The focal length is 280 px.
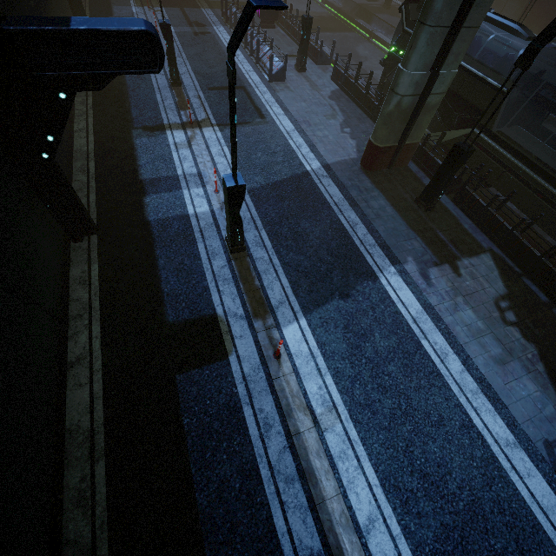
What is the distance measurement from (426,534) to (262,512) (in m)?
3.17

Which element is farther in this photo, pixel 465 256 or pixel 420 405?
pixel 465 256

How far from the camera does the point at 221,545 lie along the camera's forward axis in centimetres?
497

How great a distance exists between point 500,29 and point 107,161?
55.1 feet

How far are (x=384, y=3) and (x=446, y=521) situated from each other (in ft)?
129

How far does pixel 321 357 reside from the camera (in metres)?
7.08

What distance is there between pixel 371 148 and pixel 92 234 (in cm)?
1040

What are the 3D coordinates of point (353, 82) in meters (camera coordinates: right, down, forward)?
(4.07, -10.61, 15.06)

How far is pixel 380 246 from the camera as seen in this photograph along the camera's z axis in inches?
373

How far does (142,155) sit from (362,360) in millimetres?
10898

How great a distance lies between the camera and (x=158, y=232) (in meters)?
8.82

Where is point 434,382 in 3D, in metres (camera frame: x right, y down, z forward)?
(3.96, 2.64, 7.02)

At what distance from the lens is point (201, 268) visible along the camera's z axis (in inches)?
323

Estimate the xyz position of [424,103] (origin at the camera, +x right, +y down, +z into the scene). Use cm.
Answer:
(510, -606, 968)

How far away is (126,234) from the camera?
8648 mm

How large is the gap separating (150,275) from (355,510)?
7340 mm

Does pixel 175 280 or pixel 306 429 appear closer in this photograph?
pixel 306 429

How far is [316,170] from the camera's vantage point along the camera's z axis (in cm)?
1149

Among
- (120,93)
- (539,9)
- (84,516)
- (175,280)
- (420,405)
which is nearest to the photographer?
(84,516)

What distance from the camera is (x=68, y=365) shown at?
6375 mm

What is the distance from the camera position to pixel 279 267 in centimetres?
854

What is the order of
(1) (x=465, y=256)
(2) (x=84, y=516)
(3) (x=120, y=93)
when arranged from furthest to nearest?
(3) (x=120, y=93) > (1) (x=465, y=256) > (2) (x=84, y=516)

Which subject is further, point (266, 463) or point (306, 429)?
point (306, 429)
